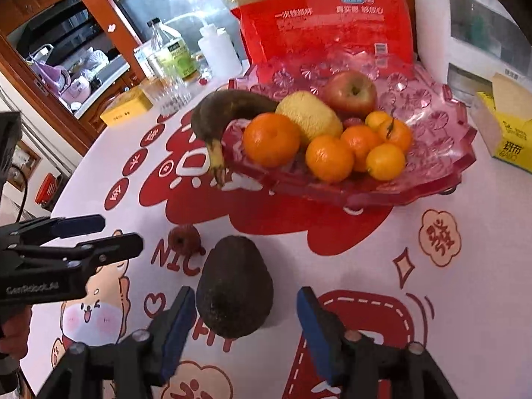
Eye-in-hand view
required jaw opening for the dark avocado:
54 mm.
which farther the dark avocado vs the yellow fruit:
The yellow fruit.
estimated 3D distance, the blackened banana at (224,109) to the apple at (351,93):
140 mm.
the yellow fruit at (310,115) distance from the dark avocado at (234,286):
149 mm.
